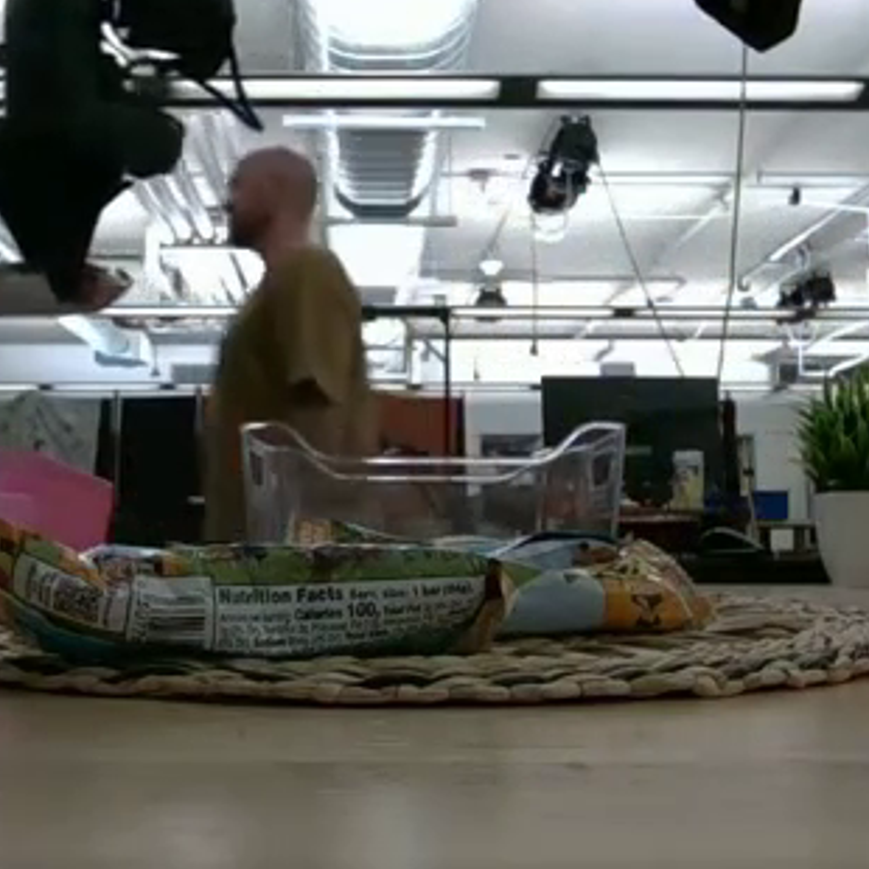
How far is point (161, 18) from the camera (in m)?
0.550
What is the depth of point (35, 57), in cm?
51.9
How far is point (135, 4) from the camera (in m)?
0.540
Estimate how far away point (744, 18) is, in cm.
47.5
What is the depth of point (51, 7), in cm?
51.7
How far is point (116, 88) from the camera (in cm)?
55.0
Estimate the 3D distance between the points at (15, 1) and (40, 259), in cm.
14.4
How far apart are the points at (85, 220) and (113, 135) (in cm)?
8.5
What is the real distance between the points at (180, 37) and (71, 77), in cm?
7.8
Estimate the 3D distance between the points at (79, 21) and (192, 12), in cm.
6.8
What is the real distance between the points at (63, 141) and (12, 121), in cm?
6.1
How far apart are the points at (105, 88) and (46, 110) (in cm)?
5.3
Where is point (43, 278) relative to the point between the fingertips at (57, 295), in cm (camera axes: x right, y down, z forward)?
-0.8, -1.0, -0.1
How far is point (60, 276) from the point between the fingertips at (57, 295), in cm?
1.7
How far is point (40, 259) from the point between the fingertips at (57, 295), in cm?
2.4
